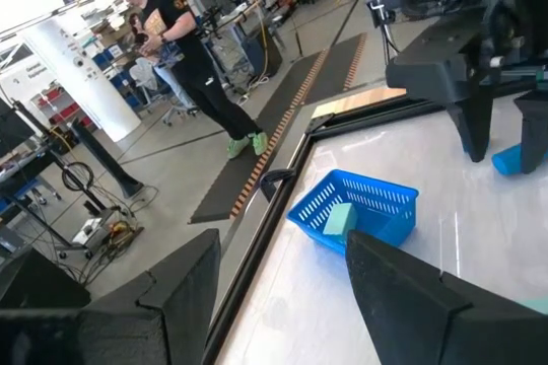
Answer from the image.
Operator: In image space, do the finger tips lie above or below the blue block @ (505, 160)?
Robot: below
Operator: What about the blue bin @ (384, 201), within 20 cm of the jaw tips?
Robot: no
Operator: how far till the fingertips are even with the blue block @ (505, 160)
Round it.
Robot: 30 cm
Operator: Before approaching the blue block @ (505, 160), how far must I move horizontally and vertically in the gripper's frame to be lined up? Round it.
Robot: right 30 cm, down 5 cm
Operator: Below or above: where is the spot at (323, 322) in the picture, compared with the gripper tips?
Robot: below
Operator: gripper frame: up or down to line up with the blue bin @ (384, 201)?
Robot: down
